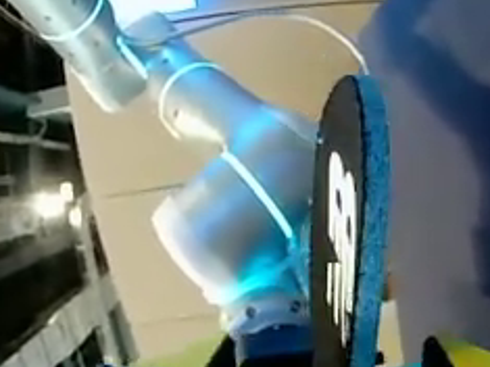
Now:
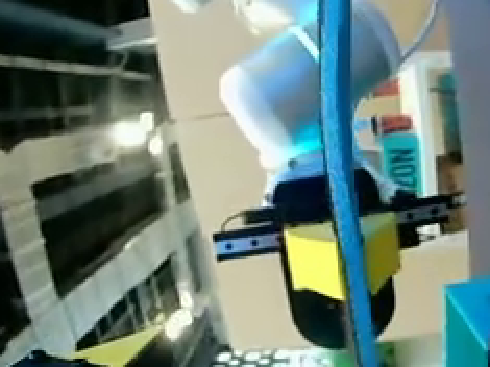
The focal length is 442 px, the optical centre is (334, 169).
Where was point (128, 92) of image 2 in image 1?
[47, 162]
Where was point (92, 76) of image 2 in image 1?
[12, 144]
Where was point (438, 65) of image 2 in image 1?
hidden
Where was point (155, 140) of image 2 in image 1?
[75, 212]
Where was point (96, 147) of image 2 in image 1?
[17, 218]
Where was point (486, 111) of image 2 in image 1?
[411, 202]
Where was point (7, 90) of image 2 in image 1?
out of view
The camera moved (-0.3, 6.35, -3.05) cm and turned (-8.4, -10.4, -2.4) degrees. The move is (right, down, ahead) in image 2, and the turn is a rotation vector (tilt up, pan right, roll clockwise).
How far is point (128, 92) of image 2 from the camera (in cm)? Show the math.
In image 1: (47, 162)
Lens distortion: too large to triangulate
Estimated depth ≈ 755.8 cm
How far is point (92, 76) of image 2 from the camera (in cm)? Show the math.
In image 1: (12, 144)
Lens distortion: too large to triangulate
Estimated depth ≈ 665.0 cm
